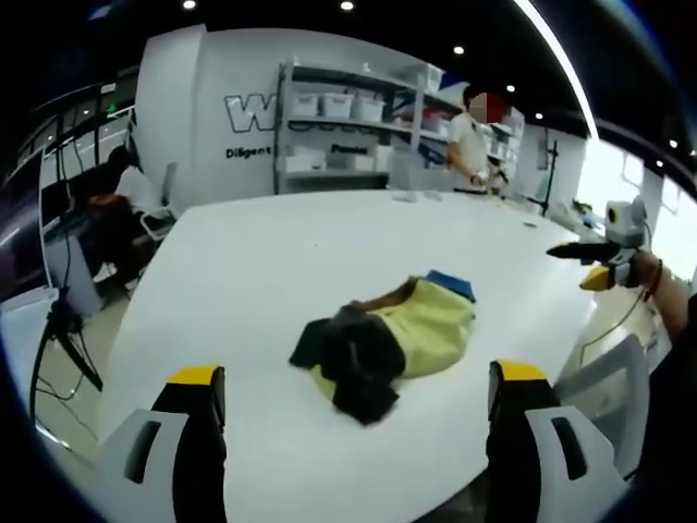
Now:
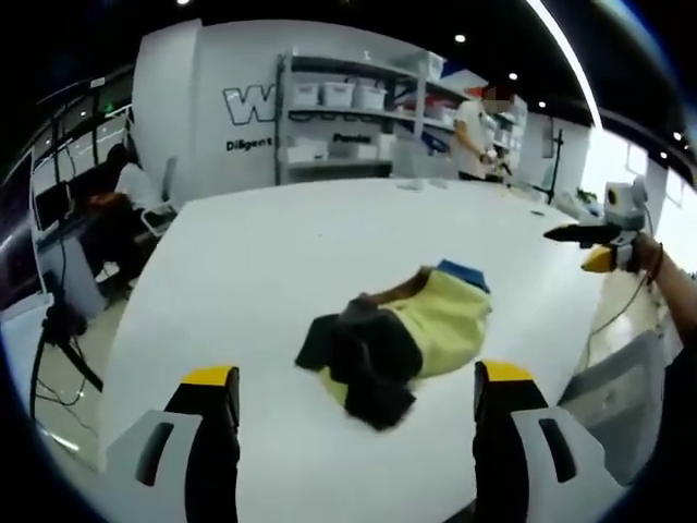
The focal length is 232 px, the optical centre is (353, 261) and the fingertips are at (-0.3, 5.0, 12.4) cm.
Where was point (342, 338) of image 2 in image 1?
[333, 340]
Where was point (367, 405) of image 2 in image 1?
[354, 402]
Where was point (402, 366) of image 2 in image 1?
[387, 367]
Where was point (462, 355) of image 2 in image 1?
[444, 358]
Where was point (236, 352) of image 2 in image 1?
[231, 352]
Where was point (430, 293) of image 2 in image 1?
[417, 301]
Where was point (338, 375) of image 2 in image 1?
[328, 373]
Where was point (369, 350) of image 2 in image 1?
[356, 352]
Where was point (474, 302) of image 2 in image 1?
[456, 309]
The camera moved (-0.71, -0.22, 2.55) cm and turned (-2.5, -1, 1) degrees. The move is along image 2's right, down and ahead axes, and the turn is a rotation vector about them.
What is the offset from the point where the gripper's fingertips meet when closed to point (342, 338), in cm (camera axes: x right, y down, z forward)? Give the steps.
In image 1: (333, 340)
Lens distortion: too large to triangulate
Estimated depth: about 24.6 cm
Right of the camera: about -1.2 cm
Down from the camera: about 8.5 cm
From the fingertips = (right, down, depth) - fingertips = (-1.2, 8.5, 24.6) - (-0.3, 5.0, 12.4) = (-0.9, 3.5, 12.2) cm
Would closing now pinch that exact spot? no
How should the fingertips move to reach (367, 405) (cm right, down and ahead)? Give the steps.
In image 1: (354, 402)
Lens distortion: too large to triangulate
Estimated depth: about 19.8 cm
Right of the camera: about 1.4 cm
Down from the camera: about 14.4 cm
From the fingertips = (right, down, depth) - fingertips = (1.4, 14.4, 19.8) - (-0.3, 5.0, 12.4) = (1.7, 9.4, 7.4) cm
Would closing now pinch that exact spot? no
